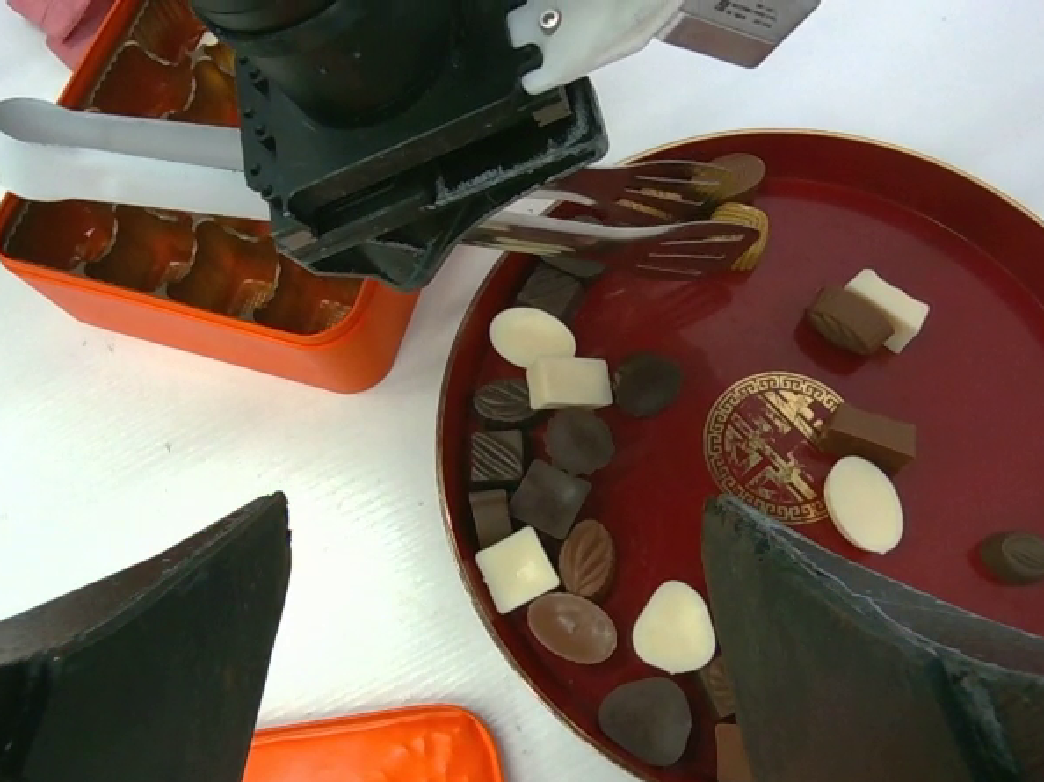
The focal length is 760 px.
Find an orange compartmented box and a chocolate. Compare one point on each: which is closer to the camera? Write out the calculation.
Orange compartmented box: at (180, 280), depth ≈ 34.5 cm
Chocolate: at (645, 707), depth ≈ 28.8 cm
Depths: 28.8 < 34.5
Closer to the camera: chocolate
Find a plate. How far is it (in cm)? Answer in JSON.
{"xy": [1029, 387], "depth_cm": 33.4}
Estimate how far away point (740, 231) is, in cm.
32.3
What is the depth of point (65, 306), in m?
0.362
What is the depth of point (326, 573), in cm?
33.6
